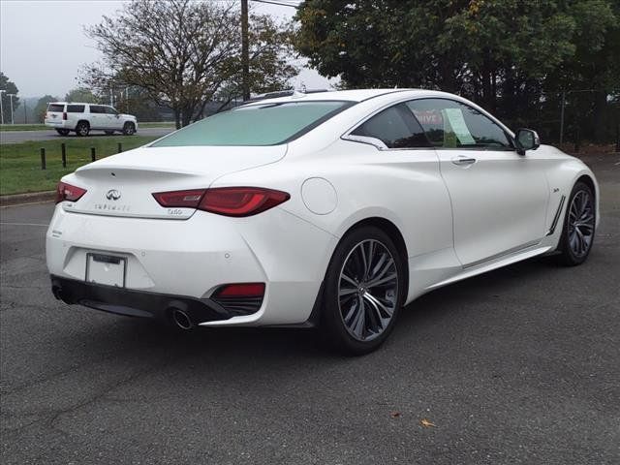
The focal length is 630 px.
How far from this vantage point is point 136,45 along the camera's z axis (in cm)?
1847

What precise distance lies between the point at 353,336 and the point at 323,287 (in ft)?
1.28

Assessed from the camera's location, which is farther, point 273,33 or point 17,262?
point 273,33

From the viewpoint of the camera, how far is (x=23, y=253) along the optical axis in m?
7.04

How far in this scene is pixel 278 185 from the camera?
3160mm

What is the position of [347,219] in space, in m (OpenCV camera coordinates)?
(0.20, -0.07, 3.39)

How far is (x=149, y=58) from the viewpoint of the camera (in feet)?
60.2

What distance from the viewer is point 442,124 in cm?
442

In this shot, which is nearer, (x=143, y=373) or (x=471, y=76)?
(x=143, y=373)

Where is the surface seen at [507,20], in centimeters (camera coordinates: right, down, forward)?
(489, -525, 1554)

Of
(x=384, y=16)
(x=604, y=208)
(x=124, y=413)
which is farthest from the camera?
(x=384, y=16)

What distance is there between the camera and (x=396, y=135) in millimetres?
4047

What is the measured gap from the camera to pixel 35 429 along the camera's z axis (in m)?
2.89

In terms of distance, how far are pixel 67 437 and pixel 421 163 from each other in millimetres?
2576

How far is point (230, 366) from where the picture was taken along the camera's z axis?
11.7ft

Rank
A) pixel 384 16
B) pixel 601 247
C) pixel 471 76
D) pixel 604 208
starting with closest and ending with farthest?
pixel 601 247 → pixel 604 208 → pixel 384 16 → pixel 471 76

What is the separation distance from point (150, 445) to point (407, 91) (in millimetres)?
2863

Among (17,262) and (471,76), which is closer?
(17,262)

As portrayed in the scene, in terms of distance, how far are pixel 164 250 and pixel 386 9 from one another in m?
14.9

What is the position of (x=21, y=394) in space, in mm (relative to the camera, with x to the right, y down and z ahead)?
(-1512, 851, 3287)

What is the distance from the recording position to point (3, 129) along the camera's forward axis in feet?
146

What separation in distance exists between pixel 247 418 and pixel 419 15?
1421cm

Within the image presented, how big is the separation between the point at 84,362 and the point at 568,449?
2654 millimetres
